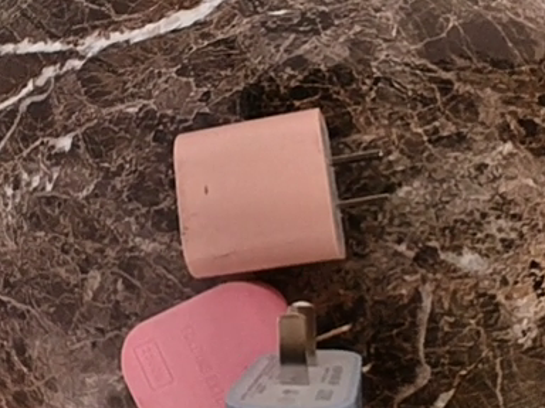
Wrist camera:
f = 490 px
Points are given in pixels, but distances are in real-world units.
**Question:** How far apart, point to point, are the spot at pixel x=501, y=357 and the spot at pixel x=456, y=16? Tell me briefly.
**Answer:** Straight line: 11.2 centimetres.

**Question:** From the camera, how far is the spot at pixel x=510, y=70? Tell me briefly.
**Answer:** Close to 14.0 centimetres.

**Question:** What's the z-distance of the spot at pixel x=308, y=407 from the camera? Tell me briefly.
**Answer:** The depth is 8.7 centimetres.

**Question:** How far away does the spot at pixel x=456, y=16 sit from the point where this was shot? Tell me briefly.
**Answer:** Maybe 14.6 centimetres.

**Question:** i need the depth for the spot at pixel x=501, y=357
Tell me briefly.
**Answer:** About 13.2 centimetres from the camera.

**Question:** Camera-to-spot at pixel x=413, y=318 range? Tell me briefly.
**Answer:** Depth: 14.0 centimetres.

